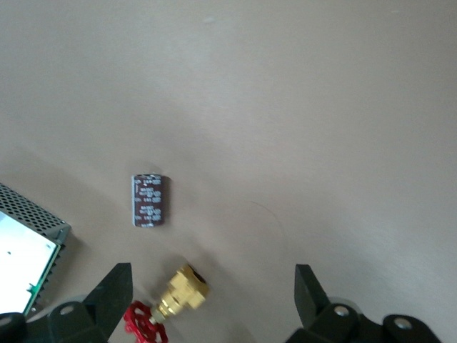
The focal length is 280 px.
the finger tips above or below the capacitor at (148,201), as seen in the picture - Below
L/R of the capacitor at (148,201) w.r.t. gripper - Left
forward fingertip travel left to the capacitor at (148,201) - 88 millimetres
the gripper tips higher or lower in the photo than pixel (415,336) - Higher
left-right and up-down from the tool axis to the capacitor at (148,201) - 64 millimetres to the left, 31 millimetres up
